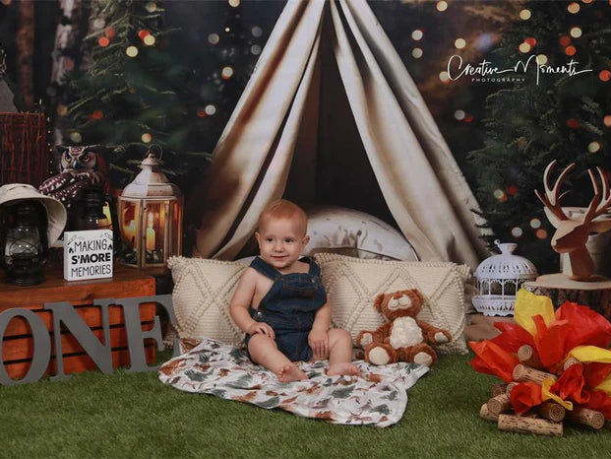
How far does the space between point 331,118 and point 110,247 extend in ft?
3.83

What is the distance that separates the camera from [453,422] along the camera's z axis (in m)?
2.26

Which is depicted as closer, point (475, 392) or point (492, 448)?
point (492, 448)

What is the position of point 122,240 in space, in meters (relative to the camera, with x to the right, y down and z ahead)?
(-0.76, 0.05, 3.29)

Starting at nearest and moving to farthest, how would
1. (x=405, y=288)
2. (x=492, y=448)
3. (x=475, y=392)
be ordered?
1. (x=492, y=448)
2. (x=475, y=392)
3. (x=405, y=288)

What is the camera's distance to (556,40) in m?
3.50

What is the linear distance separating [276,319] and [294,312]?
7 cm

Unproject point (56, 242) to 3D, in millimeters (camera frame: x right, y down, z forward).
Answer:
(-998, 53, 3154)

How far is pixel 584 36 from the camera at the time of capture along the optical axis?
350 cm

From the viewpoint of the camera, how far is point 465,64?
3491mm

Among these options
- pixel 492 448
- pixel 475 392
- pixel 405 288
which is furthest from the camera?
pixel 405 288

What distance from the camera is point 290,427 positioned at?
2.17 meters

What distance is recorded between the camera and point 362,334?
290cm

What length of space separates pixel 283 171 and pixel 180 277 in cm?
69

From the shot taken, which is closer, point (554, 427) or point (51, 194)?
point (554, 427)

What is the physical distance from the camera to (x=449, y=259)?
138 inches

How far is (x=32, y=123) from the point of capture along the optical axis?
3254 millimetres

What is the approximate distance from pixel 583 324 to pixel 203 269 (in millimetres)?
1459

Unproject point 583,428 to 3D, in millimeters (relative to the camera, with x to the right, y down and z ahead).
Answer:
(779, 557, 2218)

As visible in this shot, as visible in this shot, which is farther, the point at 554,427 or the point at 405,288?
the point at 405,288

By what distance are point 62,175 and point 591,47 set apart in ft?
7.71

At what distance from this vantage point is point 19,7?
10.6 feet

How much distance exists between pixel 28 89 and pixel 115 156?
0.44 metres
